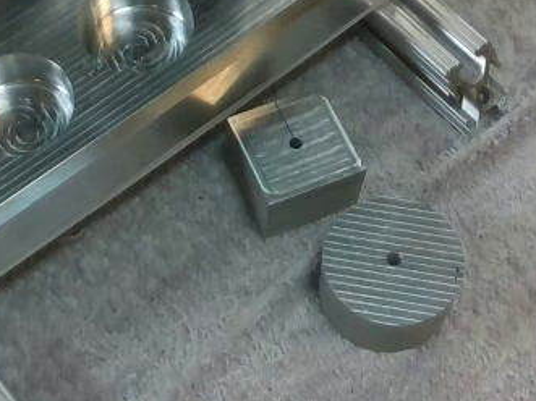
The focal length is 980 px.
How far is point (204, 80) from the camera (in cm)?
34.7
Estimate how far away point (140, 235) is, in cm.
37.8
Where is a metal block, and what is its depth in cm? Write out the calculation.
Pixel: (302, 170)
Edges: (277, 102), (318, 218)
Size in the image = sqrt((318 - 277)^2 + (218 - 102)^2) = 123 px
True size ≈ 4.6 cm
Distance from the camera = focal length * true size / size in the image = 980 * 4.6 / 123 = 36.7 cm
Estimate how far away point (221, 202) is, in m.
0.383
